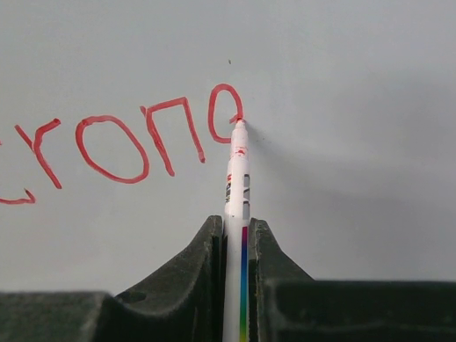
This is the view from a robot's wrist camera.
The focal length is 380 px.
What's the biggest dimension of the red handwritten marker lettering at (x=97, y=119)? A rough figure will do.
Around 4 cm.
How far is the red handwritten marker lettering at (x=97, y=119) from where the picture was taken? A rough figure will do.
Around 18 cm.
